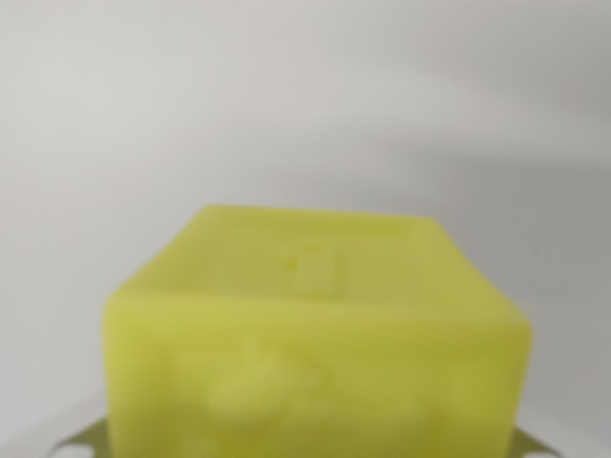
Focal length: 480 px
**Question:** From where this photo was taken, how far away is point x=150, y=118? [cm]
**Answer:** 21

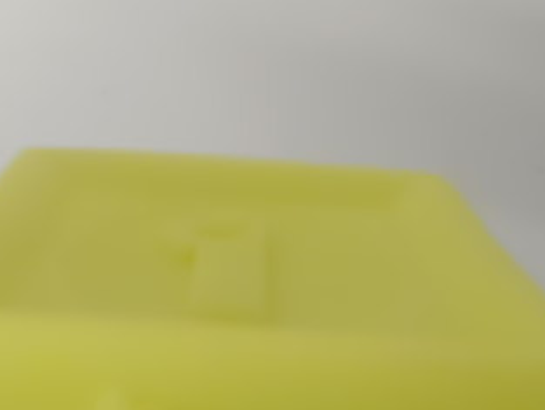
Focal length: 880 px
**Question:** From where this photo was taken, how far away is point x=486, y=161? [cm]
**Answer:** 30

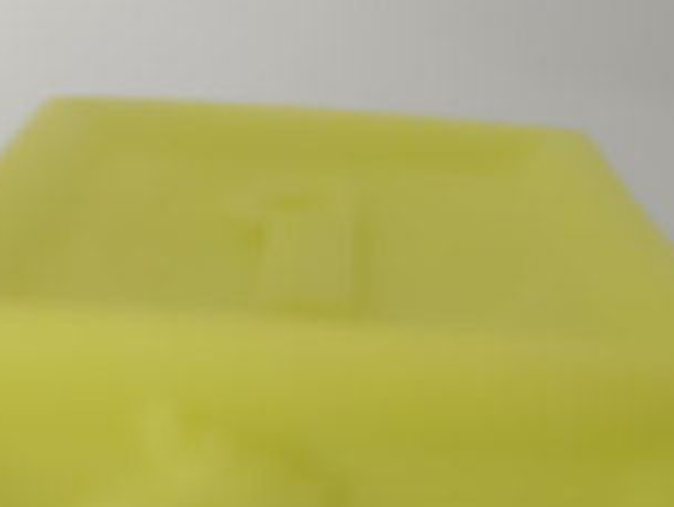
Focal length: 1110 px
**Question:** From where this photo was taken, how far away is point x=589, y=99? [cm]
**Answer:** 36

